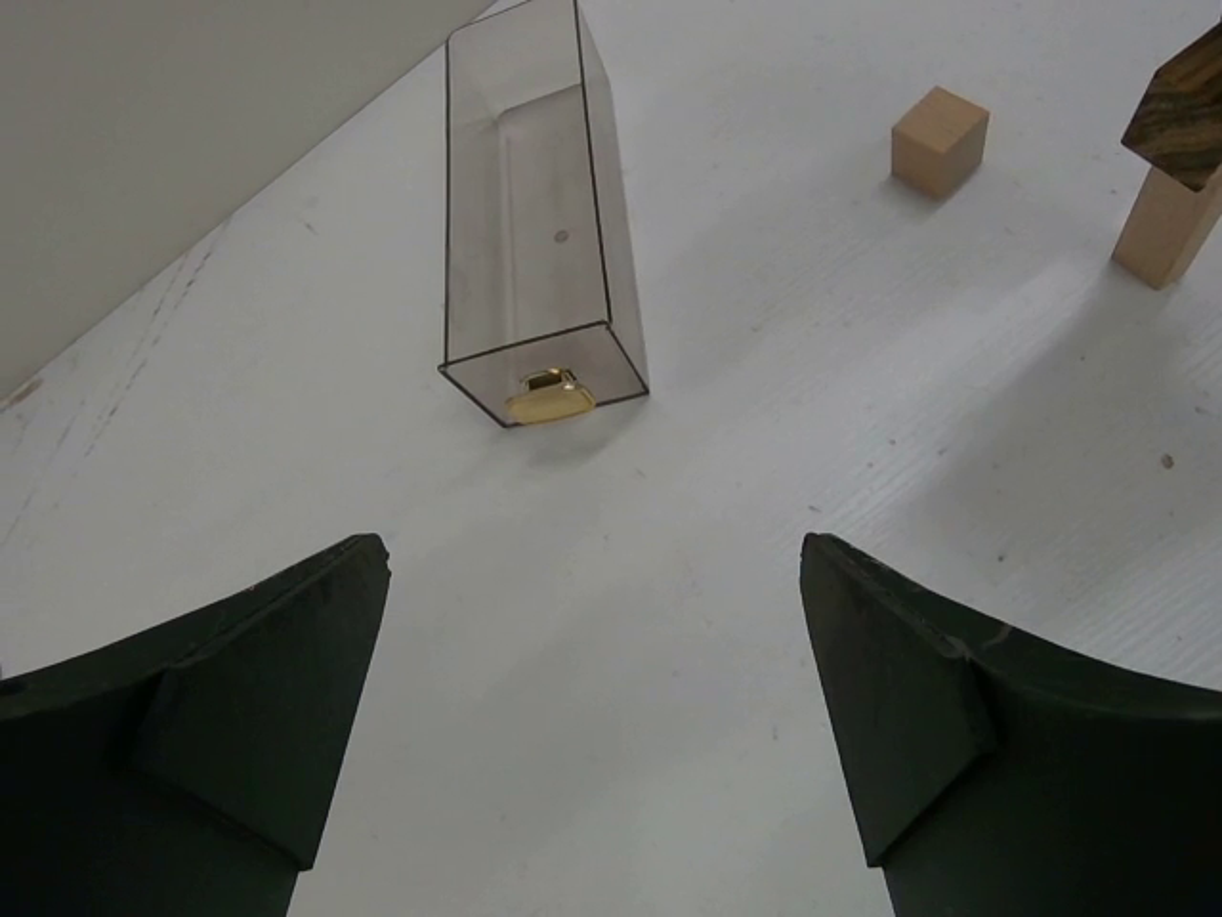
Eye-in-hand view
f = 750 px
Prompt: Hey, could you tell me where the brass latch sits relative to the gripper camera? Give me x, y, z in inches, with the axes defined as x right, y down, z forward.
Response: (-1.2, -1.3, 13.0)

